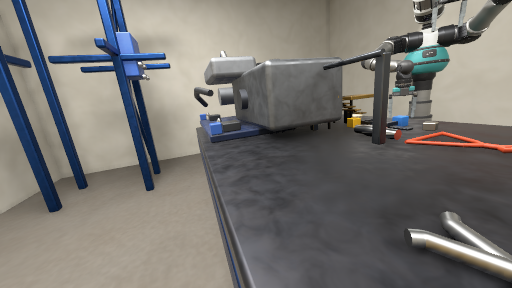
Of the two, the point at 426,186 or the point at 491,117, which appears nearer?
the point at 426,186

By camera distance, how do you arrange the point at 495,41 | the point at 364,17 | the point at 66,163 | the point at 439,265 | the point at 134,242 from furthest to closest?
1. the point at 364,17
2. the point at 66,163
3. the point at 495,41
4. the point at 134,242
5. the point at 439,265

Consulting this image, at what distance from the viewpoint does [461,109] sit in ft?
8.048

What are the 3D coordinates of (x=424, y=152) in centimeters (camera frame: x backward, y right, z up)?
(-59.4, 52.3, -2.6)

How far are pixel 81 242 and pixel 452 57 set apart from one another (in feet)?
14.622

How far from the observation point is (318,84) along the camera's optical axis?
0.910m

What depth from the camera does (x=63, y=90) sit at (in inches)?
118.57

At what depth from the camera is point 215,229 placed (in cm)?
154.0

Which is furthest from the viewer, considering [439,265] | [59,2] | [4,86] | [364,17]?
[364,17]

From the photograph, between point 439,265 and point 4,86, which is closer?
point 439,265

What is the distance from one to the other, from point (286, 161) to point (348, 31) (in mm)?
4334

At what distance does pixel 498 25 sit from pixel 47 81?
5151 mm

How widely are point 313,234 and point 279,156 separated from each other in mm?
408

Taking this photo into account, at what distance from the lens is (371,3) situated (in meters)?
3.313

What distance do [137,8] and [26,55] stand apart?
67.83 inches

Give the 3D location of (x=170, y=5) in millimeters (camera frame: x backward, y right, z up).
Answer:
(-3250, -1452, 2352)

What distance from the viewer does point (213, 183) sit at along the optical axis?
545 mm

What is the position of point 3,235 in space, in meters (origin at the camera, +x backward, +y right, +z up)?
(-1.760, -2.321, -0.841)

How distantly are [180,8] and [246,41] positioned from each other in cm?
125.1

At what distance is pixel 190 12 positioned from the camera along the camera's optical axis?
132.47 inches

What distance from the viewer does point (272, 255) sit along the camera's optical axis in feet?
0.893

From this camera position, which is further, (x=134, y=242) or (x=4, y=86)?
(x=4, y=86)

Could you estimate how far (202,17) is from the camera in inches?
135.44
